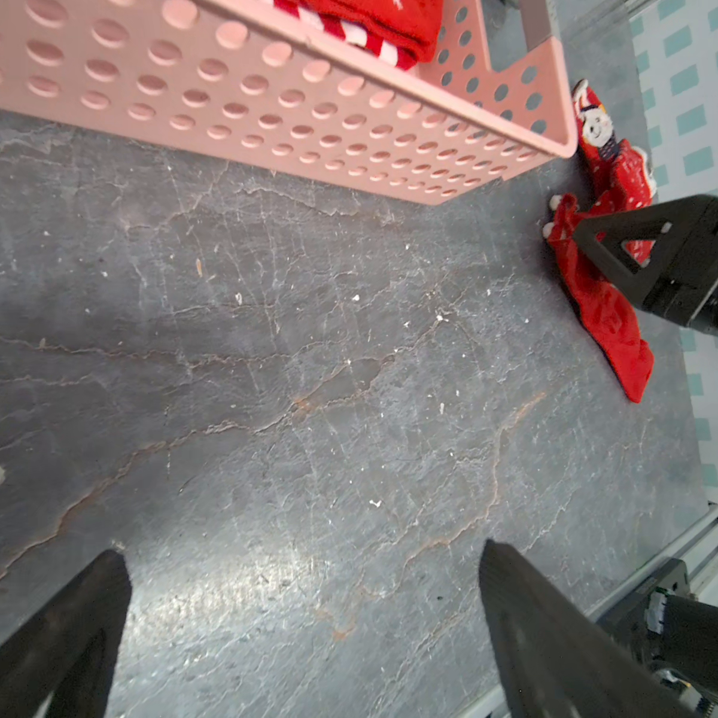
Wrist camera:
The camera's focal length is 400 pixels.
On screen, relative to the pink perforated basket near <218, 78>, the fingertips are lower.
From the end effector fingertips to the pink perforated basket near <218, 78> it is 5.5 inches.
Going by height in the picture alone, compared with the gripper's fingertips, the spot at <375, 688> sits lower.
